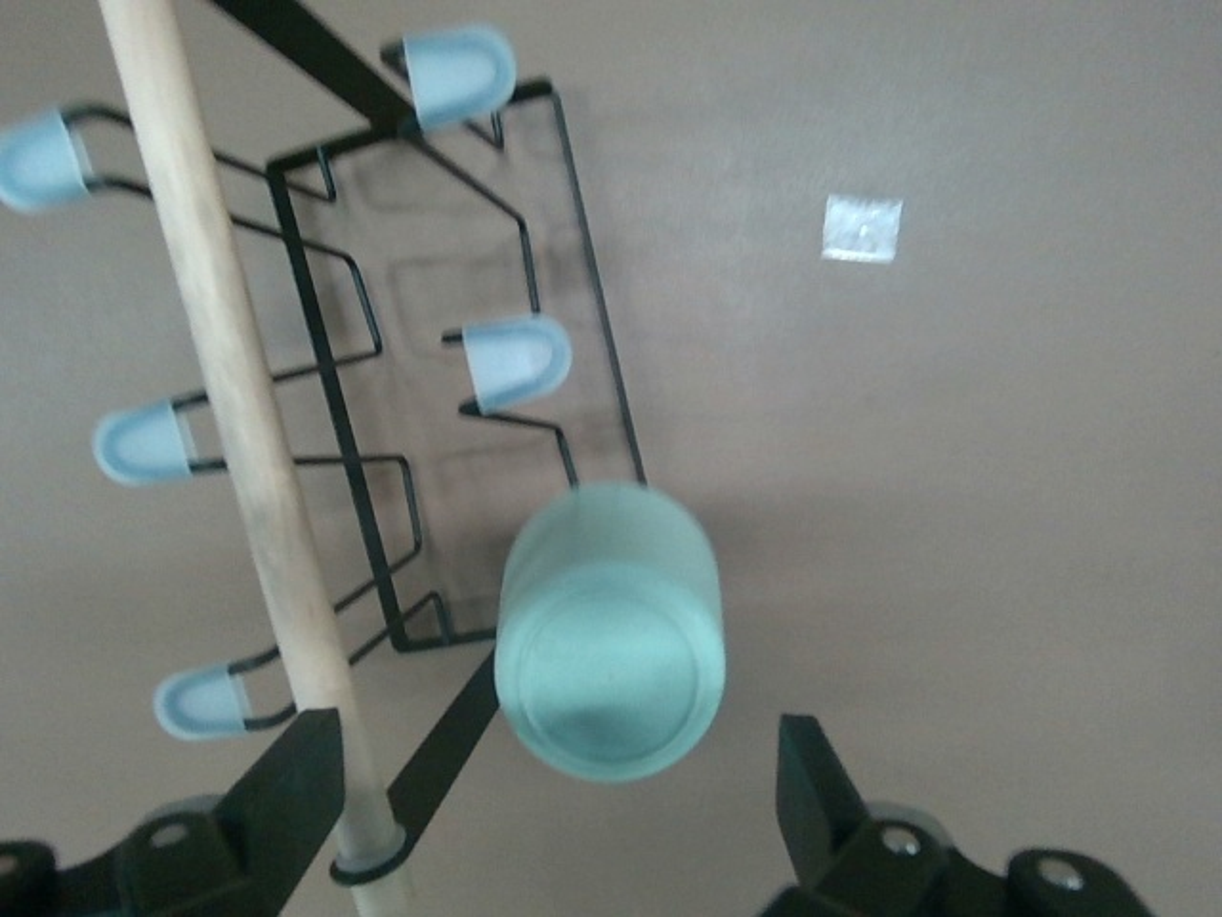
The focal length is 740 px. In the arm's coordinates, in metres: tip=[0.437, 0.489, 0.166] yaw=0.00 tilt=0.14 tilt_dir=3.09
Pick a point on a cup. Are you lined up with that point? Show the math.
Cup: at (611, 640)
Spot straight below the gripper: (578, 702)
Offset right in the image ≈ 0.008 m
Offset up in the image ≈ 0.016 m
Image right, in the arm's axes = (cos(yaw), sin(yaw)) = (cos(0.00), sin(0.00)) = (1.000, 0.000)
Image up, in the arm's axes = (-sin(yaw), cos(yaw)) = (0.000, 1.000)
Move = offset right * image right + offset up * image up = 0.008 * (1.000, 0.000) + 0.016 * (0.000, 1.000) = (0.008, 0.016) m
Target = tip + move = (0.437, 0.489) + (0.008, 0.016) = (0.445, 0.505) m
Distance to move = sqrt(0.008^2 + 0.016^2) = 0.018 m
Lined up (within 0.02 m)? 0.018 < 0.02, so yes
